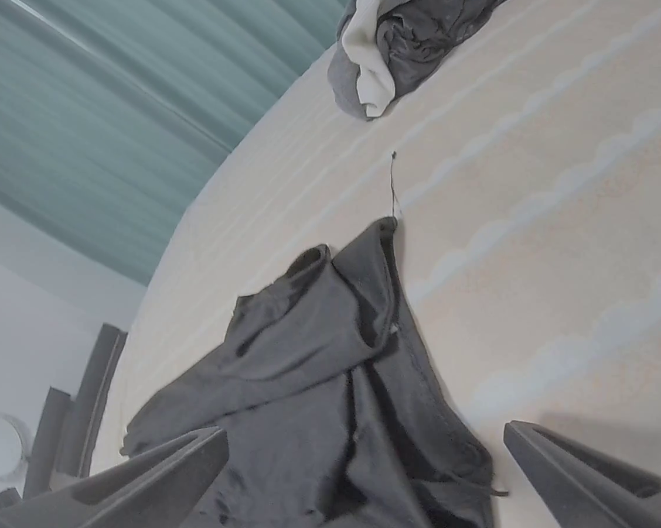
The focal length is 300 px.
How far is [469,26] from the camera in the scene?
28.5 centimetres

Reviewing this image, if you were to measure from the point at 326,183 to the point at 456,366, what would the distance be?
263mm

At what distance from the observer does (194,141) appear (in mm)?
1670

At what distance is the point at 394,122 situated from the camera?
0.30 metres

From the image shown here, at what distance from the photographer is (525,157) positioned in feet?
0.51

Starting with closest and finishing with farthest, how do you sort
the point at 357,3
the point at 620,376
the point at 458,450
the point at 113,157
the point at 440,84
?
1. the point at 620,376
2. the point at 458,450
3. the point at 440,84
4. the point at 357,3
5. the point at 113,157

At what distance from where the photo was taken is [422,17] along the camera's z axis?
275 millimetres

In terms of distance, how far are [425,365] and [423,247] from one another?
7.6 cm

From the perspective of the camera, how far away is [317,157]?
1.353 ft

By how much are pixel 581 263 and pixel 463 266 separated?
0.202 ft

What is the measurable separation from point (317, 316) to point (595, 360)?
0.17 m

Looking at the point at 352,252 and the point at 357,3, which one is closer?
the point at 352,252

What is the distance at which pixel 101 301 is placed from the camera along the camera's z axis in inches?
86.13

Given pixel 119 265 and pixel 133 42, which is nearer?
pixel 133 42

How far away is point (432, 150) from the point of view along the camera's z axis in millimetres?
228

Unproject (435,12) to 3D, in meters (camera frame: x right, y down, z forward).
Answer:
(0.113, -0.291, 0.278)

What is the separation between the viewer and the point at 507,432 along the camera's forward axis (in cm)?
7.9

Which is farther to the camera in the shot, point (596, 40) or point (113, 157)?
point (113, 157)

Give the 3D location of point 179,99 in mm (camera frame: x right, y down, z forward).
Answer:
(-841, -908, 1488)

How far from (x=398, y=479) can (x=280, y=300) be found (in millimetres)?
174

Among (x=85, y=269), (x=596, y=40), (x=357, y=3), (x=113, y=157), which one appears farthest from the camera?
(x=85, y=269)

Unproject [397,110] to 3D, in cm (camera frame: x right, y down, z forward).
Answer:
(7.1, -16.9, 31.0)

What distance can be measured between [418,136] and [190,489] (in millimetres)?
283
